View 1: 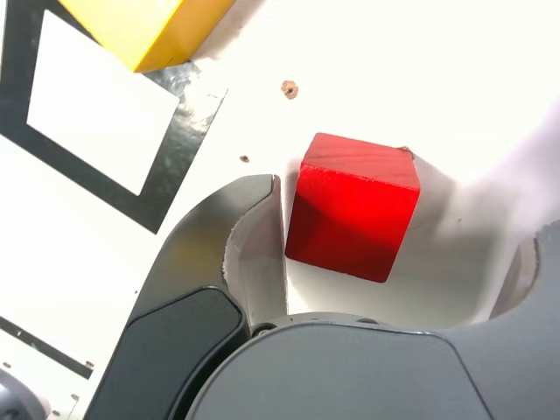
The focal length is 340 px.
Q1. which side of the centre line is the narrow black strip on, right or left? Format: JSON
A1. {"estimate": "left"}

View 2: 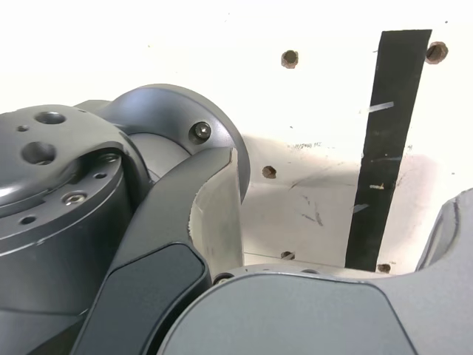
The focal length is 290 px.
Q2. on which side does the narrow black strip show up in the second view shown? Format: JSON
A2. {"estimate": "right"}

